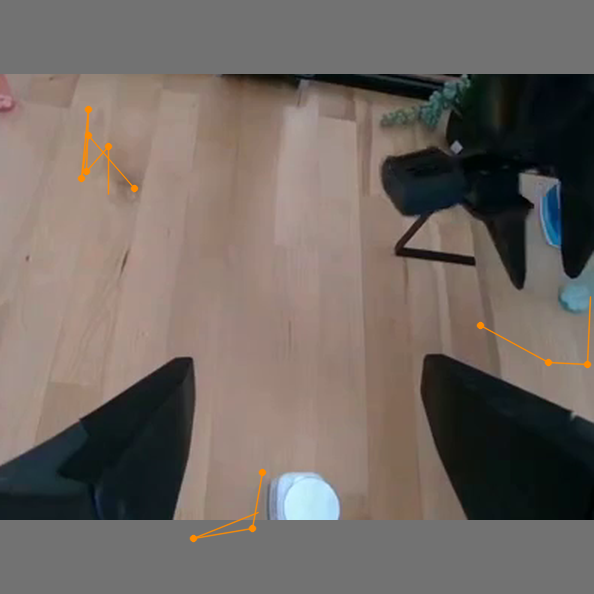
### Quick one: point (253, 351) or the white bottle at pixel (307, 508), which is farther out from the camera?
Point (253, 351).

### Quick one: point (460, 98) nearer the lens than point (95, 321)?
No.

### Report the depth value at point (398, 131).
Roughly 60.7 cm.

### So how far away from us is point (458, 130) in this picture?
Roughly 57.8 cm.

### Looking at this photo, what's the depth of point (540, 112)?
Roughly 24.0 cm.

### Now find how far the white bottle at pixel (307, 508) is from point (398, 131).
Roughly 46.4 cm.

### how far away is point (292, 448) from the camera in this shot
Roughly 42.3 cm.

